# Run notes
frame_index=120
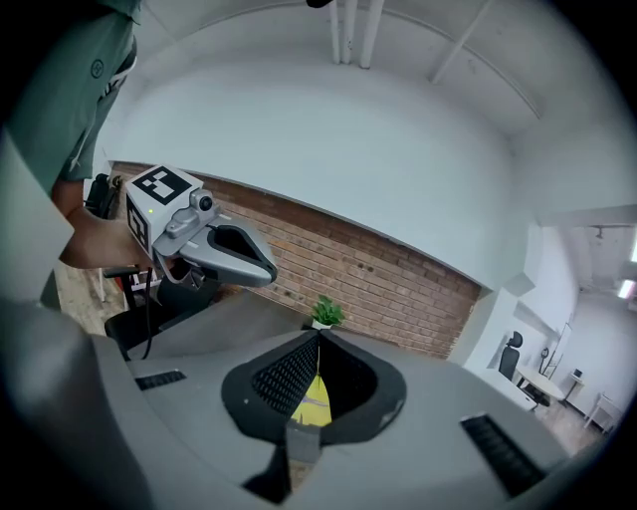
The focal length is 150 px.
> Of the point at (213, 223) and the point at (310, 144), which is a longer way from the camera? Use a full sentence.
Between the point at (213, 223) and the point at (310, 144), the more distant from the lens is the point at (310, 144).
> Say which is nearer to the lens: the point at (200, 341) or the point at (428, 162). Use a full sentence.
Of the point at (200, 341) and the point at (428, 162), the lower depth value goes to the point at (200, 341).
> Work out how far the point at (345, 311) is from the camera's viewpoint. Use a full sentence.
Looking through the camera, the point at (345, 311) is about 1000 mm away.
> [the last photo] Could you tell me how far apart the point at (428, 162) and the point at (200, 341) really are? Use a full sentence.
The actual distance between the point at (428, 162) and the point at (200, 341) is close to 1529 mm.
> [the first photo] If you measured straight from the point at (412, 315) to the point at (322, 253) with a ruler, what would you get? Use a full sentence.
The segment joining the point at (412, 315) and the point at (322, 253) has a length of 827 mm.
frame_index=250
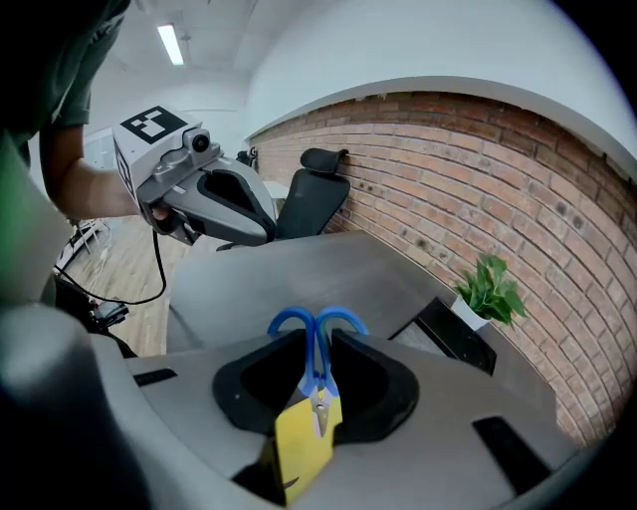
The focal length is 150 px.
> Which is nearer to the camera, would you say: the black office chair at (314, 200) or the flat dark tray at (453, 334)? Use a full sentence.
Of the two, the black office chair at (314, 200) and the flat dark tray at (453, 334), the one nearest the camera is the flat dark tray.
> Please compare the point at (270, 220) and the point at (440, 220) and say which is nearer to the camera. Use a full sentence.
The nearer to the camera, of the point at (270, 220) and the point at (440, 220), is the point at (270, 220).
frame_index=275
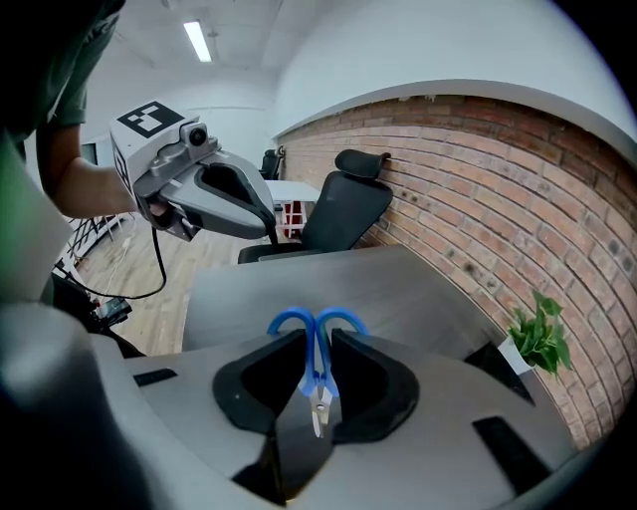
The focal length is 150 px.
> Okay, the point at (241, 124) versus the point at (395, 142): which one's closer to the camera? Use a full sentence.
Of the point at (241, 124) and the point at (395, 142), the camera is closer to the point at (395, 142).
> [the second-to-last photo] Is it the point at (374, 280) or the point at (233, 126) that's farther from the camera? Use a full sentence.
Of the point at (374, 280) and the point at (233, 126), the more distant from the viewpoint is the point at (233, 126).
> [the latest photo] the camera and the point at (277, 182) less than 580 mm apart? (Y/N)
N
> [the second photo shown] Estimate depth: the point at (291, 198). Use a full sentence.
The point at (291, 198) is at a depth of 984 mm.
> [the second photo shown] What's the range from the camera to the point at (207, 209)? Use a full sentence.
Along the camera's viewing axis, the point at (207, 209) is 106 mm out.
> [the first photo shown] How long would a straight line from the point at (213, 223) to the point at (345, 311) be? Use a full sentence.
The estimated distance from the point at (345, 311) to the point at (213, 223) is 984 mm.
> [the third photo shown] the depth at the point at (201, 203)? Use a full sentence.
The camera is separated from the point at (201, 203) by 101 mm.
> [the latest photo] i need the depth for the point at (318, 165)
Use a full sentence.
From the lens, the point at (318, 165) is about 1323 mm away.
